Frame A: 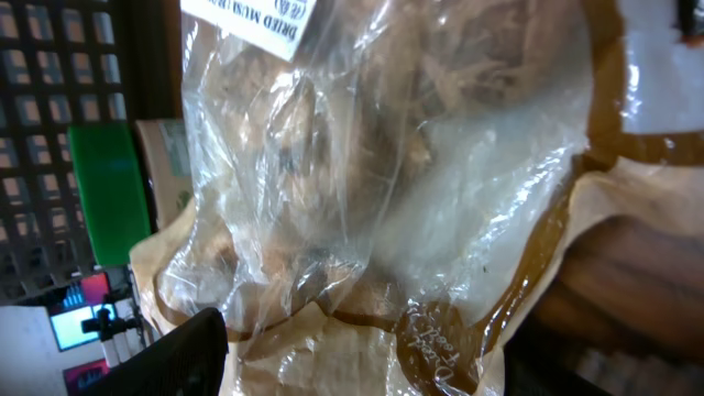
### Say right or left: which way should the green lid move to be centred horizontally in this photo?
Right

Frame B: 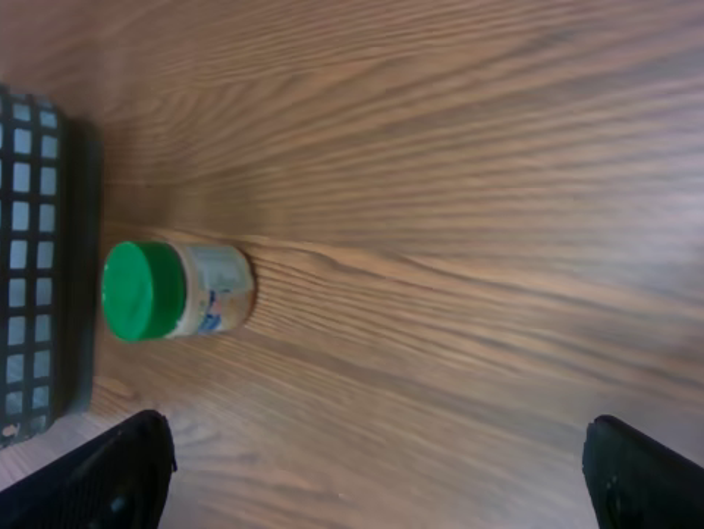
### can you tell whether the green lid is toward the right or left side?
Left

